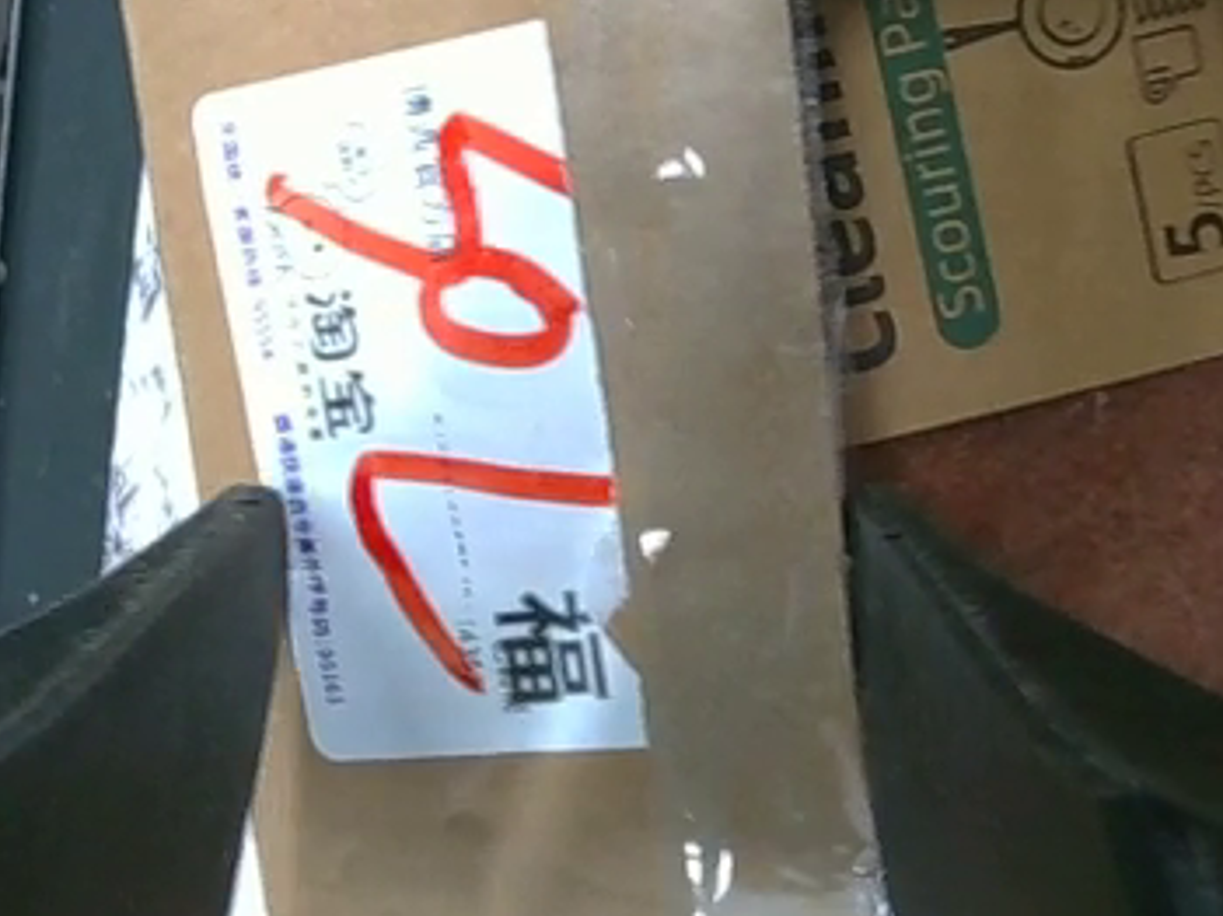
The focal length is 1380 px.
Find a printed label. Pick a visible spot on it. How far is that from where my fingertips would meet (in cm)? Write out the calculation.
Where the fingertips would meet: at (561, 521), depth ~ 14.9 cm
Printed label: at (393, 218), depth ~ 14.3 cm
Forward = object depth - fingertip depth = 14.3 - 14.9 = -0.6 cm
Right of the fingertips ~ -1.7 cm
Down from the fingertips ~ -3.2 cm
Straight-line distance = sqrt(forward**2 + right**2 + down**2) = sqrt((-0.6)**2 + (-1.7)**2 + (-3.2)**2) = 3.7 cm
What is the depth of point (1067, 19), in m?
0.15
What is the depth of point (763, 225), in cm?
13.5
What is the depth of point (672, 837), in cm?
14.6
